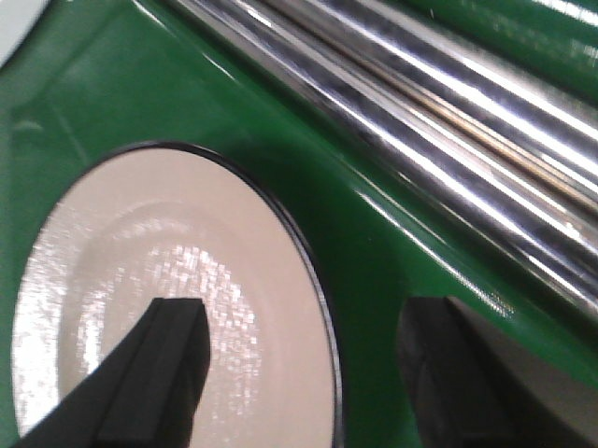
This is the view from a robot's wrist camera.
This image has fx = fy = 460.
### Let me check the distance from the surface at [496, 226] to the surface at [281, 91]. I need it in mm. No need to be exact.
125 millimeters

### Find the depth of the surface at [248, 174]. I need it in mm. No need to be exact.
196 millimeters

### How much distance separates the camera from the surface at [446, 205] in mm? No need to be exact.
196 millimeters

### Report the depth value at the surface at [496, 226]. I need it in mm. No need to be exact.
184 millimeters

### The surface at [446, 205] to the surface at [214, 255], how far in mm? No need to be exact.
110 millimeters

